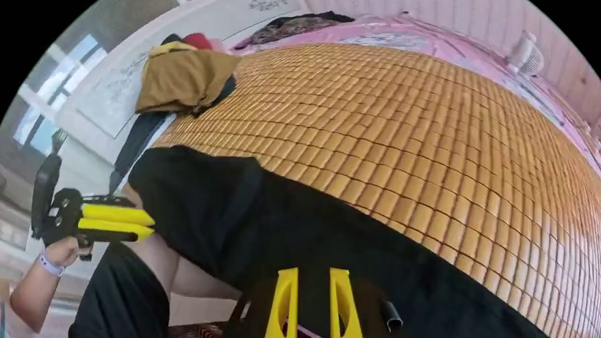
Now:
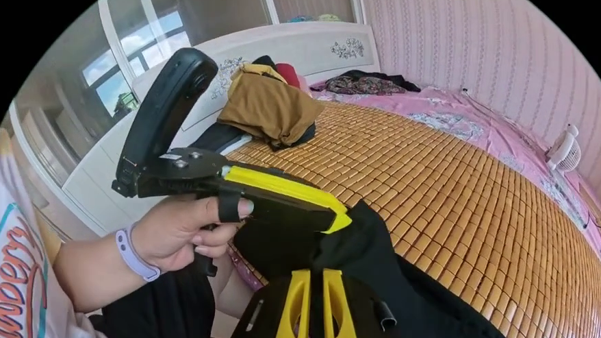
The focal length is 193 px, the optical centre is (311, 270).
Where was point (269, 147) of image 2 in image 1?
[192, 116]
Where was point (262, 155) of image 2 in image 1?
[185, 126]
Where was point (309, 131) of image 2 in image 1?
[228, 84]
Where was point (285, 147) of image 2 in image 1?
[205, 108]
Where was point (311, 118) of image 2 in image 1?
[227, 72]
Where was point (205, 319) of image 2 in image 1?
[155, 305]
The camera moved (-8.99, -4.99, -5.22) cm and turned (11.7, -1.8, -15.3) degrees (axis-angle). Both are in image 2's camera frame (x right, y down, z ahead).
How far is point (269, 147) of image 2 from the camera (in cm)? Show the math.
Match in image 1: (192, 116)
Lens distortion: too large to triangulate
Estimated depth: about 61.5 cm
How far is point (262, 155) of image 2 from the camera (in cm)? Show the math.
Match in image 1: (185, 126)
Lens distortion: too large to triangulate
Estimated depth: about 59.8 cm
